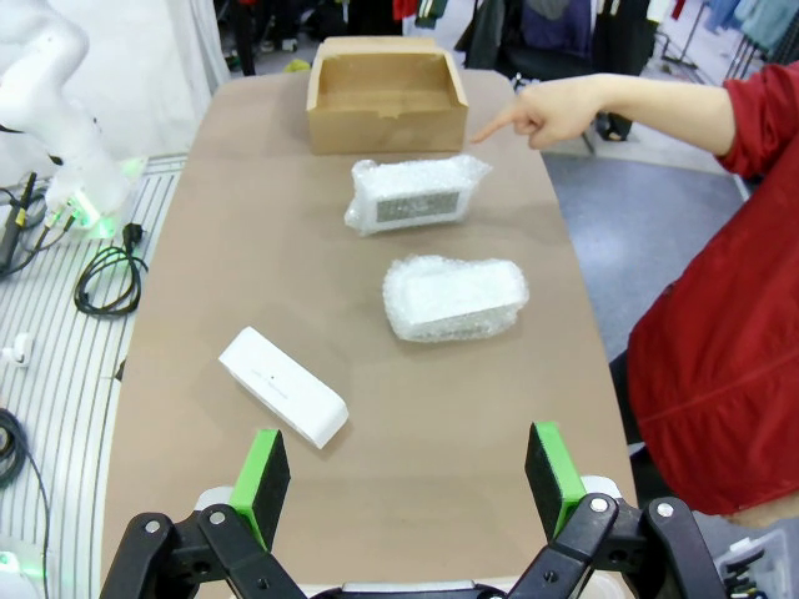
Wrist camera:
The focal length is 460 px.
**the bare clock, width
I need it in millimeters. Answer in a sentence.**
I'd say 49 mm.

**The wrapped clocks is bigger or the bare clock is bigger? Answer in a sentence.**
It's the wrapped clocks.

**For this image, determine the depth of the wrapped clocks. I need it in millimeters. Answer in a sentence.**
The wrapped clocks sits about 555 mm away.

